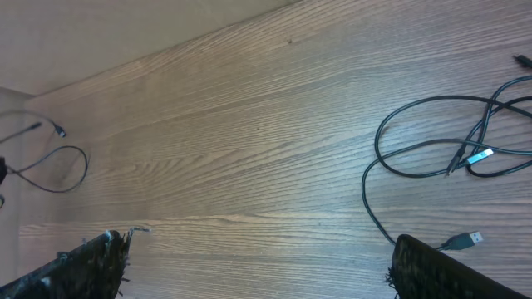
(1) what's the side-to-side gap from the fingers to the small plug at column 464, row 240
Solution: right: 26.5 centimetres
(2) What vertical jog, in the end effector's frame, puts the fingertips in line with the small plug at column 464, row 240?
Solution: down: 18.8 centimetres
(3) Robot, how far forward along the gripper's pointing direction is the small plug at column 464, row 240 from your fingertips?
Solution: 20.2 centimetres
